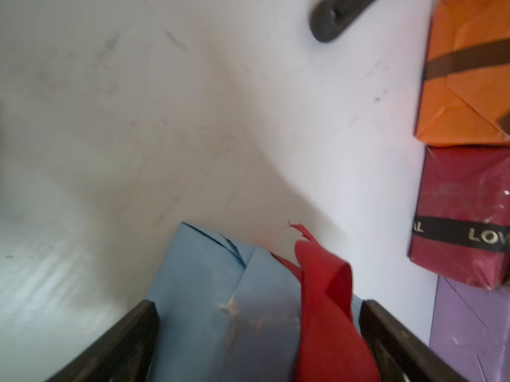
Aligning the claw with the lilac gift box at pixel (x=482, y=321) in the gripper's frame takes 11.6 in to the right and 7.2 in down.
Depth-wise, along the approach, the lilac gift box lies in front of the fingers by 4.5 in.
